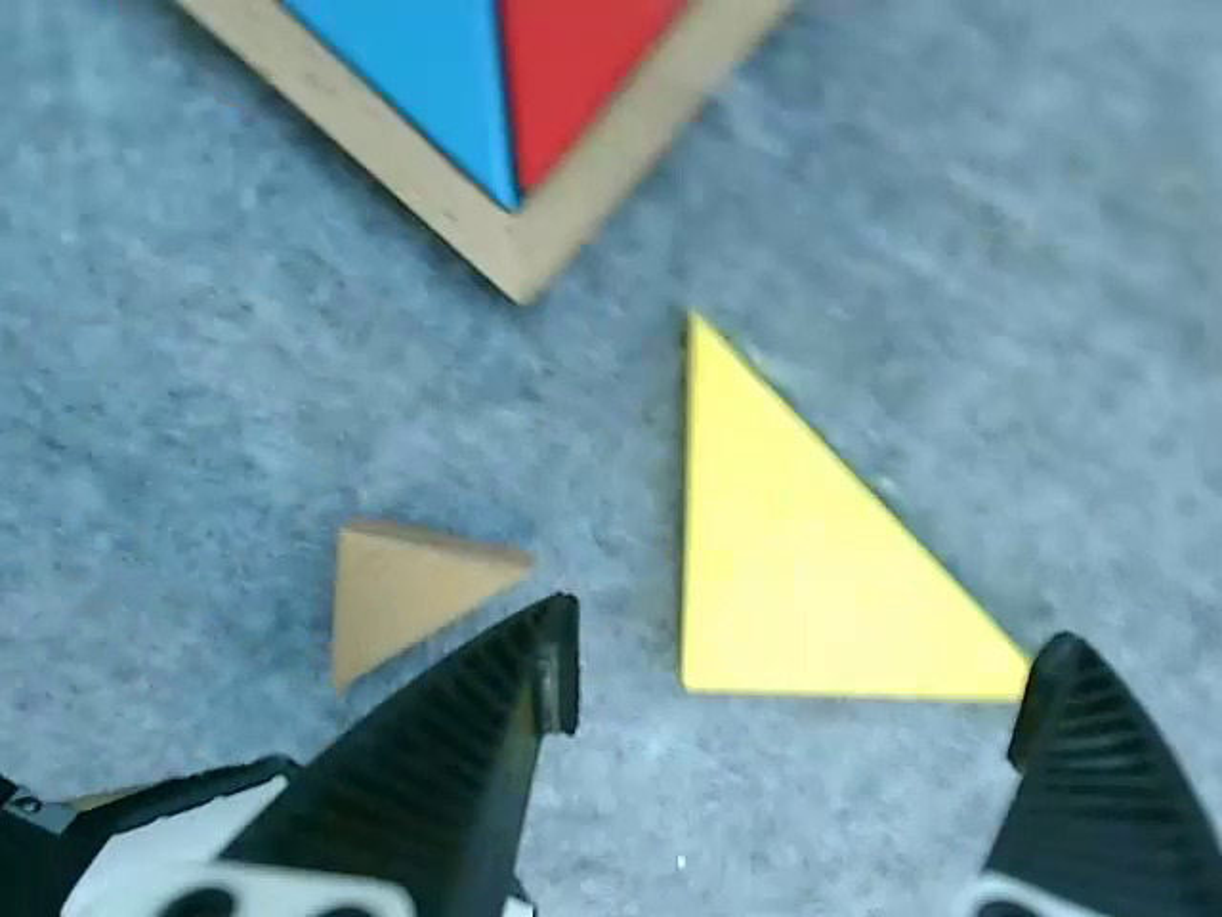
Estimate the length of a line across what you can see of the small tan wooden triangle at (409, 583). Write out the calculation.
Physical size ~ 2.2 cm
Endpoints: (372, 522), (438, 630)
Size in the image = sqrt((438 - 372)**2 + (630 - 522)**2) = 127 px
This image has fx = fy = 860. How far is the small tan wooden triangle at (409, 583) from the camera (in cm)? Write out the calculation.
Depth = focal length * physical size / size in the image = 860 * 2.2 / 127 = 14.9 cm
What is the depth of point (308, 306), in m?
0.14
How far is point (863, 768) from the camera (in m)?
0.17
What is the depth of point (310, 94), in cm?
12.0
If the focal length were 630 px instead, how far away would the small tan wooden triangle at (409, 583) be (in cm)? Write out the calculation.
Depth = focal length * physical size / size in the image = 630 * 2.2 / 127 = 10.9 cm
